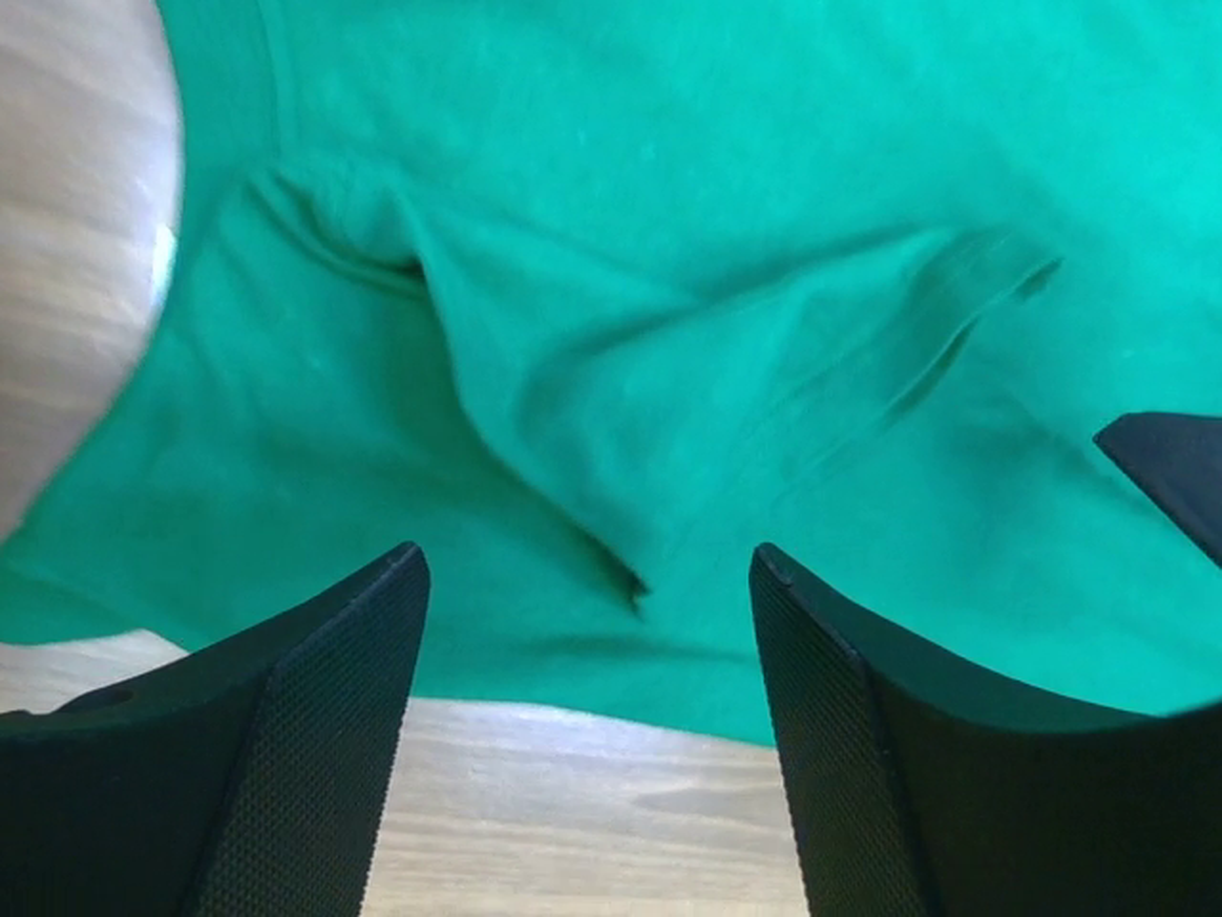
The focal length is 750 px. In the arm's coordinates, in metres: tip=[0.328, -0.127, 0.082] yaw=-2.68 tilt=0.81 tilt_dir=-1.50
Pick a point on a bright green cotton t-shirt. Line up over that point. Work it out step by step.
Bright green cotton t-shirt: pixel (587, 300)
Where the gripper would land: (505, 504)
Gap right in the picture ~ 0.024 m
Gap up in the picture ~ 0.056 m
Picture right, in the arm's axes = (cos(yaw), sin(yaw)) = (cos(-2.68), sin(-2.68)) = (-0.895, -0.445)
Picture up, in the arm's axes = (-sin(yaw), cos(yaw)) = (0.445, -0.895)
Move = gap right * picture right + gap up * picture up = 0.024 * (-0.895, -0.445) + 0.056 * (0.445, -0.895) = (0.003, -0.061) m
New position = tip + move = (0.328, -0.127) + (0.003, -0.061) = (0.331, -0.188) m
Distance to move = sqrt(0.003**2 + (-0.061)**2) = 0.061 m
Lined up before the move (within 0.02 m)? 0.061 >= 0.02, so no
